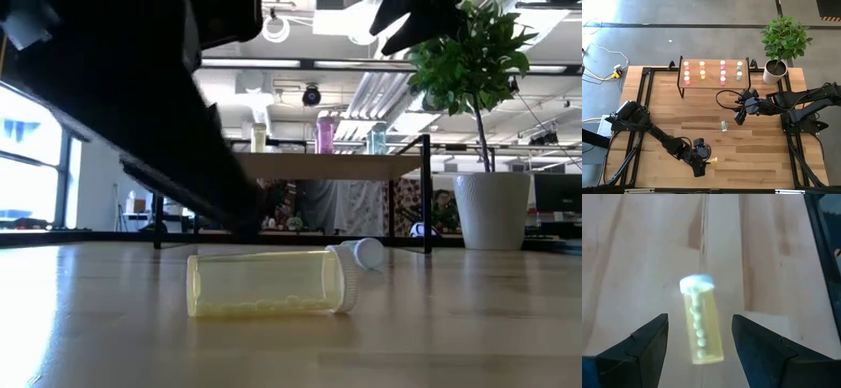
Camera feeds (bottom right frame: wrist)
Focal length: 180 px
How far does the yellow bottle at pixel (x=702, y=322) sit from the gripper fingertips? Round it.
3 cm
